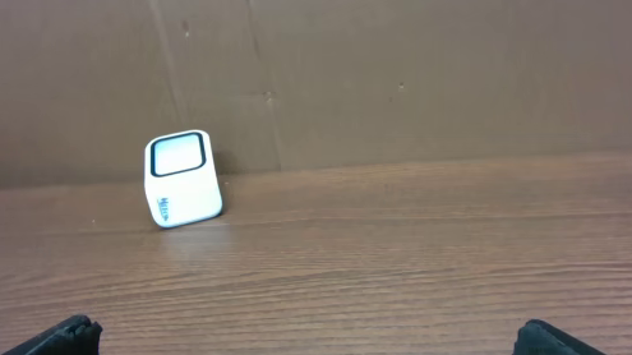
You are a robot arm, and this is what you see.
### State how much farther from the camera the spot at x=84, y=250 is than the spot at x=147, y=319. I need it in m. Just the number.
0.131

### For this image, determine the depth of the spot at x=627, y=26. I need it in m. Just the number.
0.499

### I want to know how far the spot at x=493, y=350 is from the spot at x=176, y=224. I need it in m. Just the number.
0.392

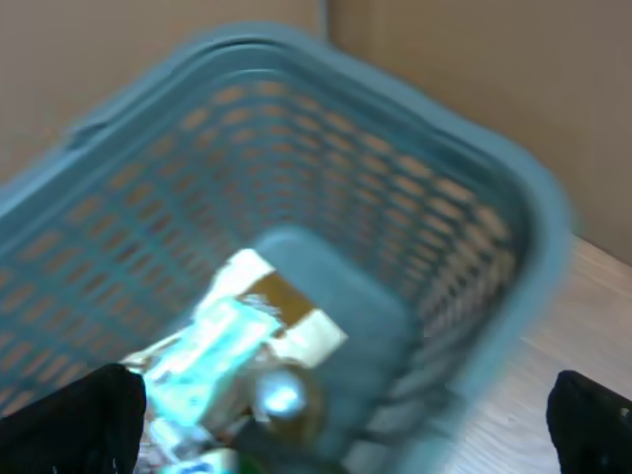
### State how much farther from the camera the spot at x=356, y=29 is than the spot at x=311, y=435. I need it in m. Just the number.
0.181

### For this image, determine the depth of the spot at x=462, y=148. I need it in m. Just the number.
0.275

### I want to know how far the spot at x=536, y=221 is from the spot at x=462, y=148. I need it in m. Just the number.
0.068

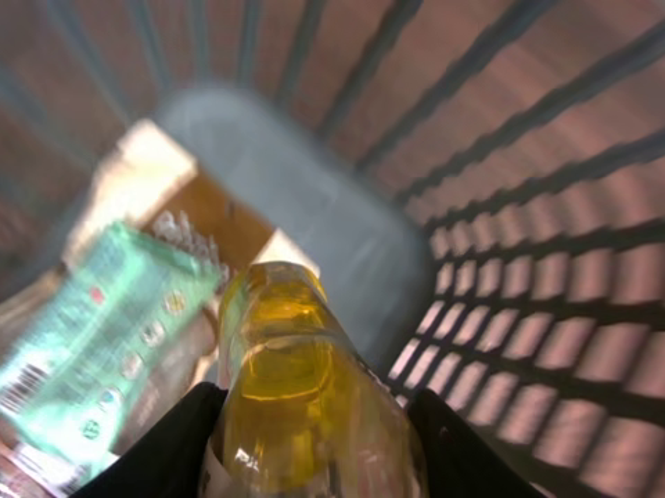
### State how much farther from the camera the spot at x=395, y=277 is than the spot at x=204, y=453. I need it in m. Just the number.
0.250

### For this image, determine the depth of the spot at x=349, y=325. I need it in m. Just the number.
0.320

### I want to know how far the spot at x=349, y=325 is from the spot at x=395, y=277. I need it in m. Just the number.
0.048

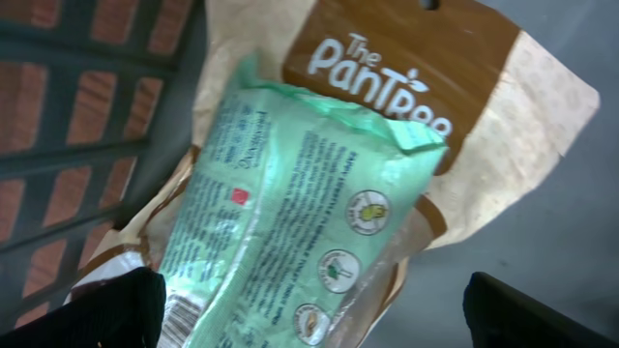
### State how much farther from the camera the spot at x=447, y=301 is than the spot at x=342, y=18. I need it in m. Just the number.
0.049

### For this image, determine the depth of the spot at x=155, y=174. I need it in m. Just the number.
0.149

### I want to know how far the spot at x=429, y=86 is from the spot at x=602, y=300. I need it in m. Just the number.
0.133

